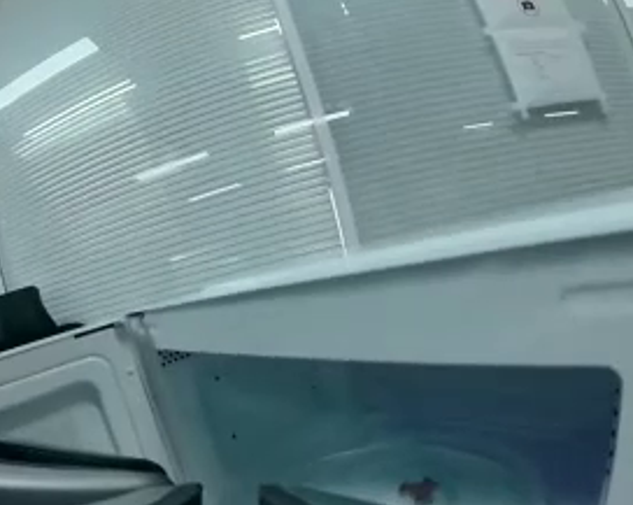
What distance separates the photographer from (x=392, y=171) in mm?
890

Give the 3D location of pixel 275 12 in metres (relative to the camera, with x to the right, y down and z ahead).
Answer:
(-0.084, -0.650, 0.883)

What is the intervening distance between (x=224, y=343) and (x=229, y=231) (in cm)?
72.9

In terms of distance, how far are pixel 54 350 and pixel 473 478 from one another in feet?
1.18

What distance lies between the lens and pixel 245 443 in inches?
12.18

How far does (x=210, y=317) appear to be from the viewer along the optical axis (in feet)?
0.58

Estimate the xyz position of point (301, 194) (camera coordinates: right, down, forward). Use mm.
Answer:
(-35, -144, 881)

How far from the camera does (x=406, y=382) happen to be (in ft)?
1.28

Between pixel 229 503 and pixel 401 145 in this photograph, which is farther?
pixel 401 145

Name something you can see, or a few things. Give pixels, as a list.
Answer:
- paper notice (531, 38)

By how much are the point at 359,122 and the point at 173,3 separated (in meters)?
0.64

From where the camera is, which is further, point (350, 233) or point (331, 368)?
point (350, 233)

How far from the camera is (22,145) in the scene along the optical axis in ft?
2.84

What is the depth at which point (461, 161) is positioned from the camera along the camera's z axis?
89.2 cm

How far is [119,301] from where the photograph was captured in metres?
0.87

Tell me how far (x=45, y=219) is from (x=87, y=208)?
0.527 feet

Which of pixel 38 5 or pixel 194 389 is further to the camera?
pixel 38 5

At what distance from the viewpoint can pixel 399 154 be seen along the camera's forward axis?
0.89m
